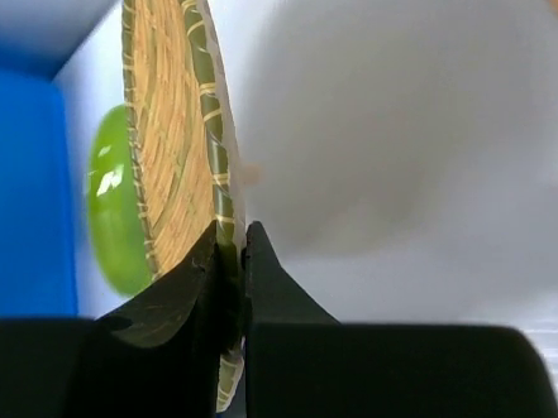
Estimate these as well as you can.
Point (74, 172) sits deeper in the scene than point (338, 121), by 29.1 cm.
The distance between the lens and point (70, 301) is 51.5 cm.
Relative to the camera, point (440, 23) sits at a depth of 19.1 cm.
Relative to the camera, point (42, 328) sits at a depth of 3.4 cm.
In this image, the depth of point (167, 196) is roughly 22.3 cm.
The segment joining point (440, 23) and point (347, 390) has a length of 18.9 cm.
